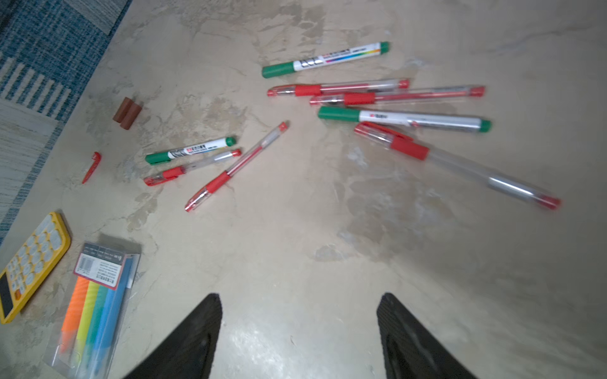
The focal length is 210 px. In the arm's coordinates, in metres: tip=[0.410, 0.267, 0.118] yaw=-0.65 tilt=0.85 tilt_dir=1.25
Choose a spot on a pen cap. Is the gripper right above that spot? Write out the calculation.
Pen cap: at (281, 69)
Going straight down, the gripper lands at: (337, 285)
Offset right in the image ≈ -0.048 m
Offset up in the image ≈ 0.220 m
Image right, in the arm's axes = (cos(yaw), sin(yaw)) = (cos(-0.65), sin(-0.65)) = (0.796, -0.605)
Image up, in the arm's axes = (-sin(yaw), cos(yaw)) = (0.605, 0.796)
Move = offset right · image right + offset up · image up = -0.048 · (0.796, -0.605) + 0.220 · (0.605, 0.796) = (0.095, 0.204) m
Goal = tip + move = (0.410, 0.267) + (0.095, 0.204) = (0.505, 0.471) m
Length of the move = √(0.095² + 0.204²) = 0.225 m
Lined up (within 0.02 m)? 0.225 ≥ 0.02, so no
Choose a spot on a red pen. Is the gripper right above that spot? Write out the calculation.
Red pen: at (395, 141)
Going straight down, the gripper lands at: (337, 285)
Offset right in the image ≈ 0.060 m
Offset up in the image ≈ 0.111 m
Image right, in the arm's axes = (cos(yaw), sin(yaw)) = (cos(-0.65), sin(-0.65)) = (0.796, -0.605)
Image up, in the arm's axes = (-sin(yaw), cos(yaw)) = (0.605, 0.796)
Move = offset right · image right + offset up · image up = 0.060 · (0.796, -0.605) + 0.111 · (0.605, 0.796) = (0.115, 0.052) m
Goal = tip + move = (0.410, 0.267) + (0.115, 0.052) = (0.525, 0.319) m
Length of the move = √(0.115² + 0.052²) = 0.126 m
Lined up (within 0.02 m)? 0.126 ≥ 0.02, so no
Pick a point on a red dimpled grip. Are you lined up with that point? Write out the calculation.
Red dimpled grip: at (302, 90)
Going straight down, the gripper lands at: (337, 285)
Offset right in the image ≈ -0.023 m
Offset up in the image ≈ 0.186 m
Image right, in the arm's axes = (cos(yaw), sin(yaw)) = (cos(-0.65), sin(-0.65)) = (0.796, -0.605)
Image up, in the arm's axes = (-sin(yaw), cos(yaw)) = (0.605, 0.796)
Move = offset right · image right + offset up · image up = -0.023 · (0.796, -0.605) + 0.186 · (0.605, 0.796) = (0.094, 0.162) m
Goal = tip + move = (0.410, 0.267) + (0.094, 0.162) = (0.504, 0.429) m
Length of the move = √(0.094² + 0.162²) = 0.187 m
Lined up (within 0.02 m)? 0.187 ≥ 0.02, so no
